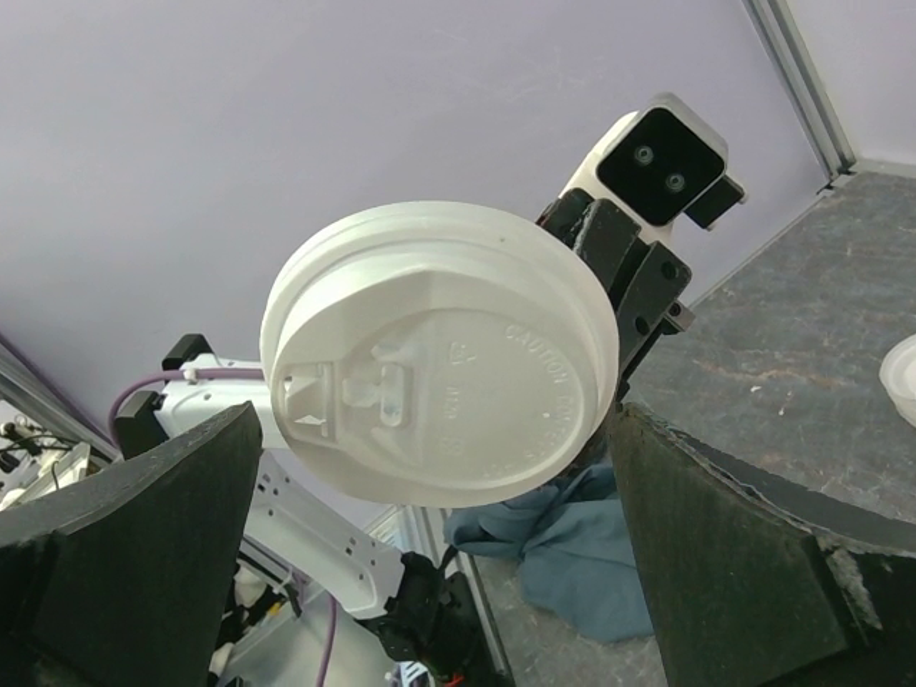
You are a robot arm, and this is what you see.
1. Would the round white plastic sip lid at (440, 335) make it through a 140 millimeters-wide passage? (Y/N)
Y
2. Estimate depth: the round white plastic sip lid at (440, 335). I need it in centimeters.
14.3
